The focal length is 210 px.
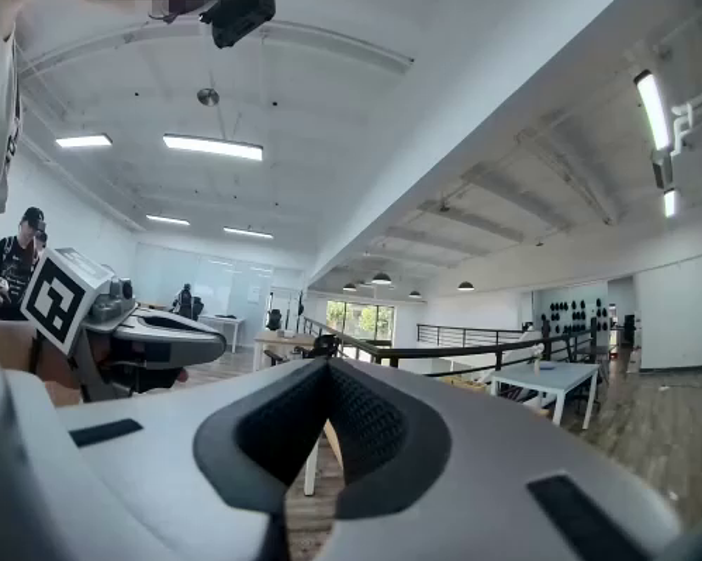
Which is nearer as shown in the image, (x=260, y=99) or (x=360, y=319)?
(x=260, y=99)

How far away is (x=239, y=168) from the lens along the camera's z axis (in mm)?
3598

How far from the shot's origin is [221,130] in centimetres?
241.7

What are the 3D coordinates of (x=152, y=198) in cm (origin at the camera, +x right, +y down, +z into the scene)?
(-622.2, -245.0, 473.5)

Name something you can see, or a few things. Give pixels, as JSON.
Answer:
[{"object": "white table", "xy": [564, 377]}]

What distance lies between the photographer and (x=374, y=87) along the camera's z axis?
6.402 ft

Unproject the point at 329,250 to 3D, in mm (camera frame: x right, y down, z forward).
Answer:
(-402, -566, 4033)

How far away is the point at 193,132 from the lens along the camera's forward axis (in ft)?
8.271

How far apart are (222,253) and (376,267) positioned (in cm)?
533.0

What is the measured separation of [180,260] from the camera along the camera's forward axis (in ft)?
16.846

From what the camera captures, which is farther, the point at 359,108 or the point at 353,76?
the point at 359,108

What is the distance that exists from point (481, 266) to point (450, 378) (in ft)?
21.466

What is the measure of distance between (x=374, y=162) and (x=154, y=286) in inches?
261.13

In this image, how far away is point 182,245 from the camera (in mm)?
5208

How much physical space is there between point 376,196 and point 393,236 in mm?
3919

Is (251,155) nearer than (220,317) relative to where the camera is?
Yes

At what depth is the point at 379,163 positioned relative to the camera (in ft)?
6.933

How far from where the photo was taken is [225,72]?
5.208 ft
